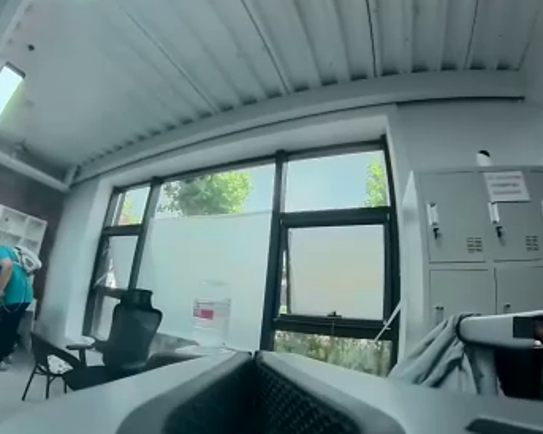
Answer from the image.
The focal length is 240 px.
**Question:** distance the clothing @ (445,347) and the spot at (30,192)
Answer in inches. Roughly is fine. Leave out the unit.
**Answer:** 203

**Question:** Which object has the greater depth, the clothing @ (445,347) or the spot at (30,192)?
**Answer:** spot at (30,192)

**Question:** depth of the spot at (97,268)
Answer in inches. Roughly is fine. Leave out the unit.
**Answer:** 122

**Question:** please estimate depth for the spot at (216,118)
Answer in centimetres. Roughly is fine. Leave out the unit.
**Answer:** 244

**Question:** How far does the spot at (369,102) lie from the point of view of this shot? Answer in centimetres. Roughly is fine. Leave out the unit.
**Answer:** 191

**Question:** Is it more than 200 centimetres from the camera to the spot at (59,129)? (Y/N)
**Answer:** Y

